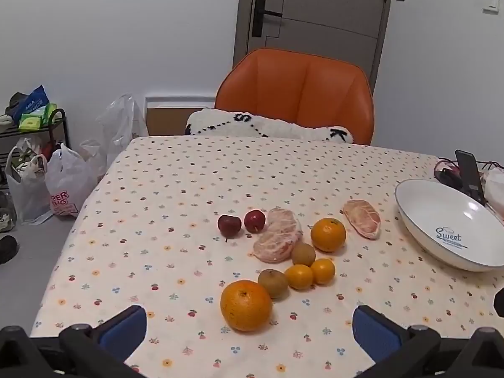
**Quick check: width of the large orange at (246, 305)?
(1) 58 millimeters
(2) 86 millimeters
(3) 27 millimeters
(4) 39 millimeters**
4

**Could you check which is nearer to the camera, the kiwi at (271, 280) or the large orange at (246, 305)?
(1) the kiwi
(2) the large orange**
2

**So how far is the large orange at (246, 305) from the kiwi at (271, 280)?
(1) 46 millimeters
(2) 80 millimeters
(3) 26 millimeters
(4) 15 millimeters**
1

